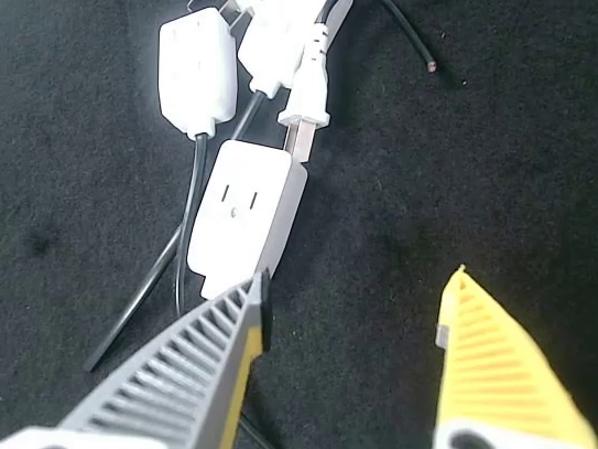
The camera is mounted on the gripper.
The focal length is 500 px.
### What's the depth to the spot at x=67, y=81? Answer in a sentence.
The spot at x=67, y=81 sits about 26.1 cm away.

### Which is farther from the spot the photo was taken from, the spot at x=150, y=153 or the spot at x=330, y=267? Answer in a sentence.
The spot at x=150, y=153, it's more distant.

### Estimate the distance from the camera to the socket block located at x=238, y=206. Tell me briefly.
Approximately 17.5 cm.

